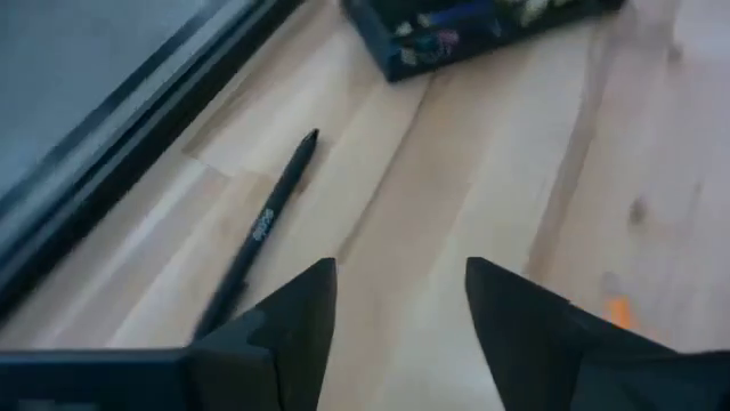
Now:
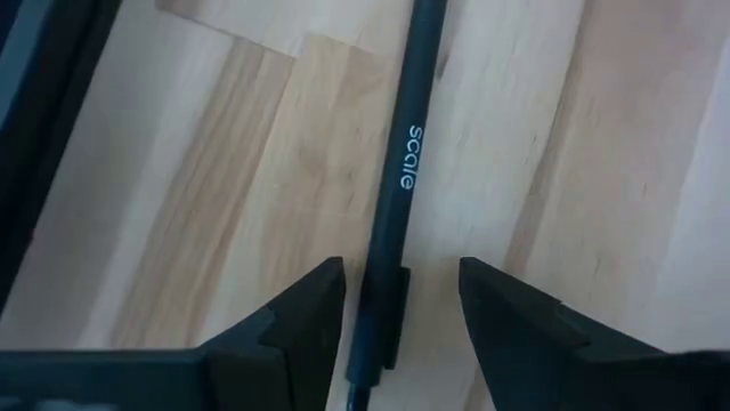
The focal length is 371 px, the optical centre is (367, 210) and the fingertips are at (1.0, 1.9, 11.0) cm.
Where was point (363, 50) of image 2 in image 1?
[266, 175]
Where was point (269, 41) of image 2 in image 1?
[223, 169]
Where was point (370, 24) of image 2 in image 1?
[273, 165]
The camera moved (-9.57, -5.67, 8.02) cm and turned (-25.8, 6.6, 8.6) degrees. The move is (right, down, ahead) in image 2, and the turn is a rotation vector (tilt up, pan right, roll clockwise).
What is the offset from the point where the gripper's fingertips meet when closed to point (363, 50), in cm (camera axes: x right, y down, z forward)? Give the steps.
In image 1: (266, 175)
Lens distortion: small
With the camera's turn undone = (266, 175) rotated by (25.8, -6.6, -8.6) degrees = (178, 4)
Disparity in x = 178 - 363 = -185 px
Pixels from centre = 178 - 367 = -189 px
Depth = (focal length * move right - pixels from centre * move ahead) / disparity = (371 * (-9.57) - (-189) * 8.02) / (-185) = (-3550.47 - (-1515.78)) / (-185) = -2034.69 / (-185) = 11.0 cm
Right of the camera = (x - centre x) * depth / focal length = (363 - 367) * 11.0 / 371 = -0.1 cm
Down from the camera = (y - centre y) * depth / focal length = (50 - 210) * 11.0 / 371 = -4.7 cm
Offset = (right, down, depth) - fingertips = (-0.1, -4.7, 11.0) - (1.0, 1.9, 11.0) = (-1.1, -6.6, 0.0) cm
Between the fingers? no
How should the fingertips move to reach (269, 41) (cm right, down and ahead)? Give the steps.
In image 1: (223, 169)
Lens distortion: small
With the camera's turn undone = (223, 169) rotated by (25.8, -6.6, -8.6) degrees = (122, 2)
Disparity in x = 122 - 269 = -147 px
Pixels from centre = 122 - 367 = -245 px
Depth = (focal length * move right - pixels from centre * move ahead) / disparity = (371 * (-9.57) - (-245) * 8.02) / (-147) = (-3550.47 - (-1964.9)) / (-147) = -1585.57 / (-147) = 10.8 cm
Right of the camera = (x - centre x) * depth / focal length = (269 - 367) * 10.8 / 371 = -2.9 cm
Down from the camera = (y - centre y) * depth / focal length = (41 - 210) * 10.8 / 371 = -4.9 cm
Offset = (right, down, depth) - fingertips = (-2.9, -4.9, 10.8) - (1.0, 1.9, 11.0) = (-3.9, -6.8, -0.2) cm
Between the fingers? no
